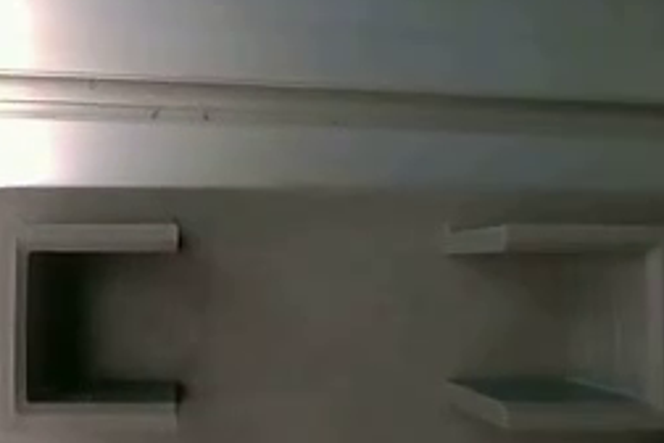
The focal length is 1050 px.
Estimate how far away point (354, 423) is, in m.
0.230
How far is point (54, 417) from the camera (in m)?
0.191
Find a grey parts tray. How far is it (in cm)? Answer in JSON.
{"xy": [301, 394], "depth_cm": 23.0}
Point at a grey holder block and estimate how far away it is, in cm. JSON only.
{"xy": [588, 294], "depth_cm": 22.1}
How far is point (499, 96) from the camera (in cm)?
24.0
